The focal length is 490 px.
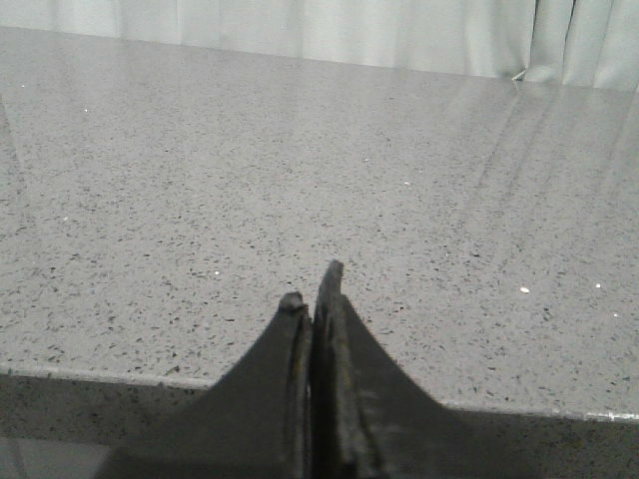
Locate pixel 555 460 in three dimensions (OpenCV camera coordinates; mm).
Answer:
(93, 97, 196)

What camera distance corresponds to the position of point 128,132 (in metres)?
0.41

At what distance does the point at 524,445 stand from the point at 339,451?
0.517ft

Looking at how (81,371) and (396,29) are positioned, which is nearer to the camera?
(81,371)

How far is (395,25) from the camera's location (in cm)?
72.6

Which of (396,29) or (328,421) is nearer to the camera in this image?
(328,421)

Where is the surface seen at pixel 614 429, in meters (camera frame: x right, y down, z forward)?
(0.113, 0.082, 0.190)

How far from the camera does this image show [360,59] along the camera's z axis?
2.464 ft

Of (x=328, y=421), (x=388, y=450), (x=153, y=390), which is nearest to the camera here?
(x=388, y=450)

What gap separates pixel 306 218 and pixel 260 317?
99 mm

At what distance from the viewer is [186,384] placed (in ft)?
0.60

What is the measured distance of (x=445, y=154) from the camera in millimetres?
434

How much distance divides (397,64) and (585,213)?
469 millimetres

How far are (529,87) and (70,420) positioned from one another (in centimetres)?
71.9

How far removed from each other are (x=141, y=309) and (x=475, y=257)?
0.18 meters

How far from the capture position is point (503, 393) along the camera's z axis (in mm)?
195

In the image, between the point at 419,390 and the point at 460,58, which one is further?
the point at 460,58

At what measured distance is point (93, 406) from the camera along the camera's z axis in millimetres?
187

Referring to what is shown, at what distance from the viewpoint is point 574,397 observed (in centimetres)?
19.7

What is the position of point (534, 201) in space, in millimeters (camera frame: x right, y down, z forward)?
(158, -12, 363)

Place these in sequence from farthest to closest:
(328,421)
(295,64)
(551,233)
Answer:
1. (295,64)
2. (551,233)
3. (328,421)

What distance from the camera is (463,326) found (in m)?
0.23
